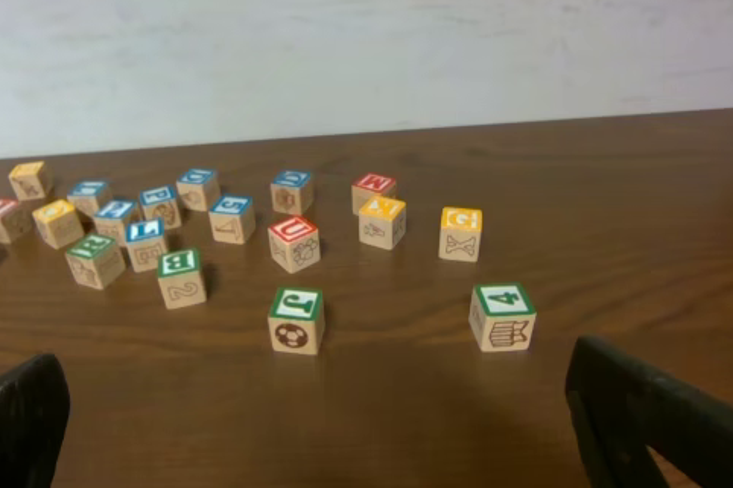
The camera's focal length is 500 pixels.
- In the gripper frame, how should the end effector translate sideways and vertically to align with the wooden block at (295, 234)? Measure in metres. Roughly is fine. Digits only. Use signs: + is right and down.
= [-0.01, 0.10]
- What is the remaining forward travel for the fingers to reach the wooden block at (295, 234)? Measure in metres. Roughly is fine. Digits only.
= 0.27
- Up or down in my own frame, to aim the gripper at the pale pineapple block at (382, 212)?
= down
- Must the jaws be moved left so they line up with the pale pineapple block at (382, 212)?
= No
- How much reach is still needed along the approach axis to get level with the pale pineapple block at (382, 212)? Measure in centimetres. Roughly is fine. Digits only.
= 29
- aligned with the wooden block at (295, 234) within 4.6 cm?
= No
